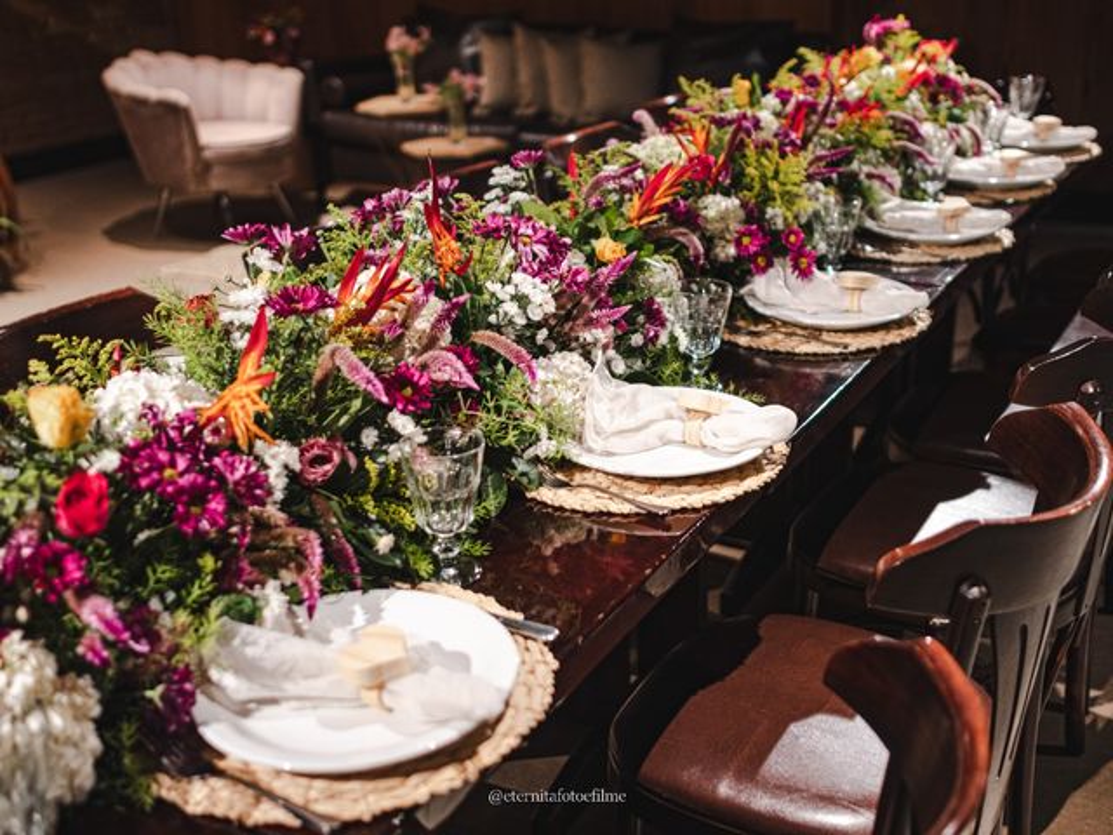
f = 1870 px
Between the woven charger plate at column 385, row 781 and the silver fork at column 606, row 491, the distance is 2 feet.
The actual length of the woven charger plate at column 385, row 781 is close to 1 foot.
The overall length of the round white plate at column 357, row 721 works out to 1 foot.
